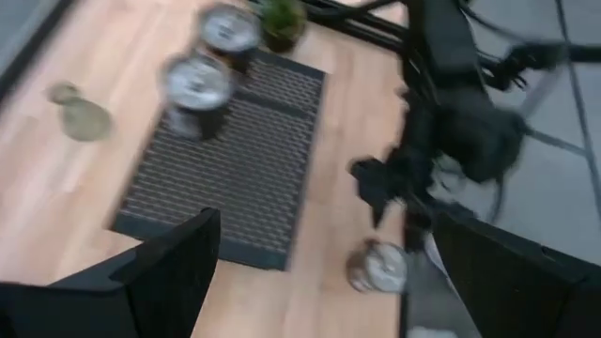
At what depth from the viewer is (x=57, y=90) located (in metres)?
0.435

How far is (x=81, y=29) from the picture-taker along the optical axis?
0.570m

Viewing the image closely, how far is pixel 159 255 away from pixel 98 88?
60.0cm

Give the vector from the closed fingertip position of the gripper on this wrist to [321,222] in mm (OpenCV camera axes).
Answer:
(24, 72, 446)

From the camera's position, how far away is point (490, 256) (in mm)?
79

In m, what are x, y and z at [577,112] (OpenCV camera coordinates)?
(1.986, -0.433, 2.171)

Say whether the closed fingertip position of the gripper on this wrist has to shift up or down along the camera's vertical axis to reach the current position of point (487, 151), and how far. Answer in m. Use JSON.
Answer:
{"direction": "up", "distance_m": 0.038}

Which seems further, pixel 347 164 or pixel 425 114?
pixel 347 164

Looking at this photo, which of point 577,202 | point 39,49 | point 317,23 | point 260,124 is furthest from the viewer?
point 577,202

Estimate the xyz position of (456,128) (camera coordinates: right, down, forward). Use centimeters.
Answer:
(15.7, -4.5, 30.8)

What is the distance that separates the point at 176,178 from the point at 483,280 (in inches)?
14.44

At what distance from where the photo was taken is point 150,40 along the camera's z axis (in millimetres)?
600

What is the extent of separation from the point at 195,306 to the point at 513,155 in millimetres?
326

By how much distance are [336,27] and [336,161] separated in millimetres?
346

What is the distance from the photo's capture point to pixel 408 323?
53.0cm

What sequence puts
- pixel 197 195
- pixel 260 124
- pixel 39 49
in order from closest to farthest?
1. pixel 197 195
2. pixel 260 124
3. pixel 39 49

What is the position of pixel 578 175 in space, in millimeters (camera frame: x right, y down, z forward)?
(1754, 19, 1911)

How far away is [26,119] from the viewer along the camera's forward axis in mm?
490

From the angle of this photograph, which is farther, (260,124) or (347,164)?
(347,164)

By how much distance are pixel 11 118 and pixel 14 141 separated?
0.136ft

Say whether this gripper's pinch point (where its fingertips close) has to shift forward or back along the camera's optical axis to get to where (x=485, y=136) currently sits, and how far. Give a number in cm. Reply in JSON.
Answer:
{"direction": "forward", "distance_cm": 17.4}

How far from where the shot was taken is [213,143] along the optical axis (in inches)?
16.26

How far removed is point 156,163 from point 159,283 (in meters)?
0.352

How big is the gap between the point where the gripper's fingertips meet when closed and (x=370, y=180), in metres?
0.266

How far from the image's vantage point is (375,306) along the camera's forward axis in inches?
20.75

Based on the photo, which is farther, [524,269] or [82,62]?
[82,62]

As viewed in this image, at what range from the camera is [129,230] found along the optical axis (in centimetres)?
34.9
